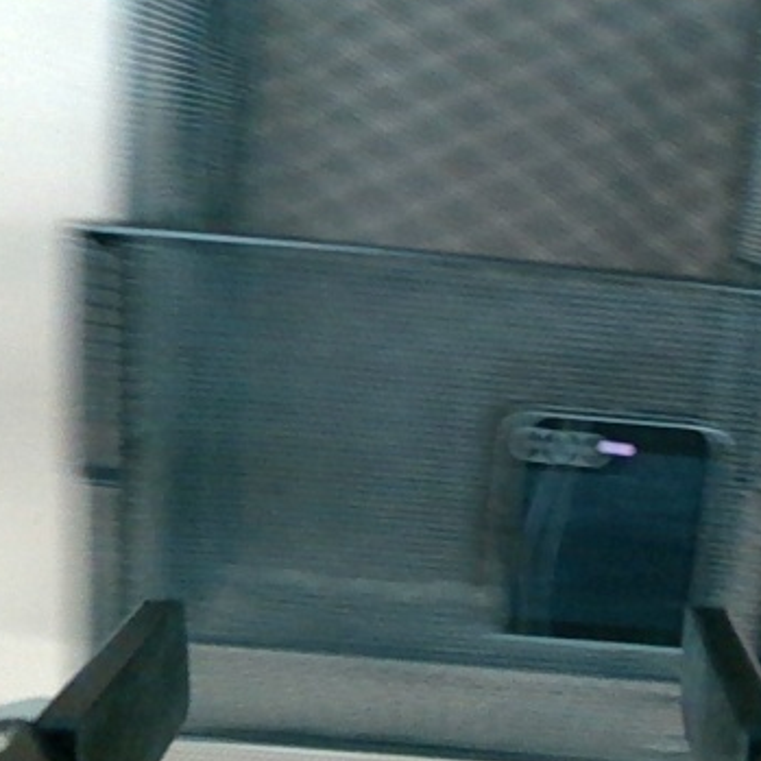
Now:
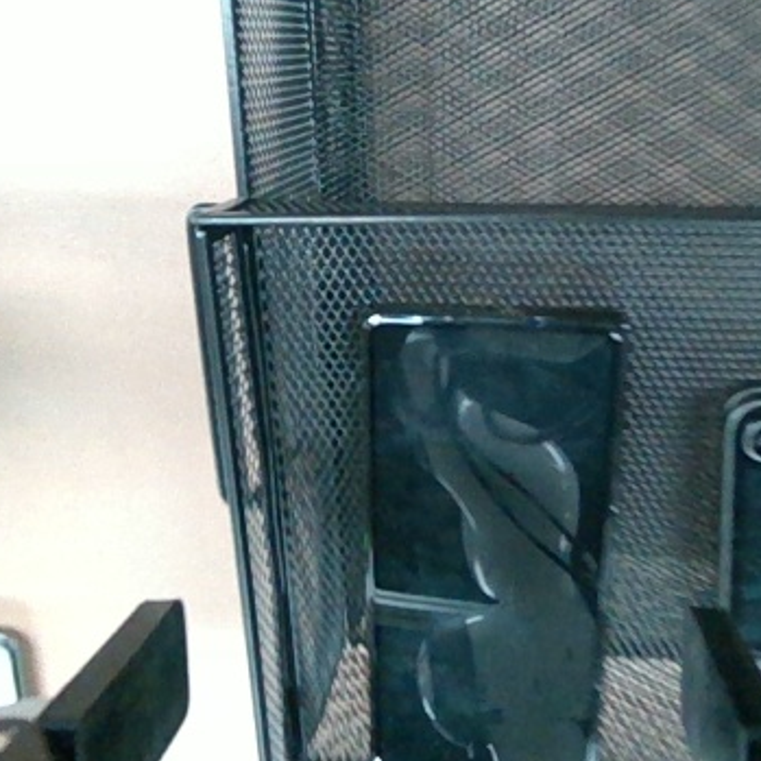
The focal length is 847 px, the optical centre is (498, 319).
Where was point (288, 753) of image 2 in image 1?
hidden
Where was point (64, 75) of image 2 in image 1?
out of view
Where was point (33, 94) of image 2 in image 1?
out of view
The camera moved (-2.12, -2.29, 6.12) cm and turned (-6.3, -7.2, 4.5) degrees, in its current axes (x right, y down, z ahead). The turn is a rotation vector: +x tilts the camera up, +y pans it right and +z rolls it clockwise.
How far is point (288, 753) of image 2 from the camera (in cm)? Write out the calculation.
In image 1: hidden, so can't triangulate
Depth ~ 26.8 cm
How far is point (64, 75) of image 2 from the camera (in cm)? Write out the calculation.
In image 1: out of view, so can't triangulate
Depth ~ 34.5 cm
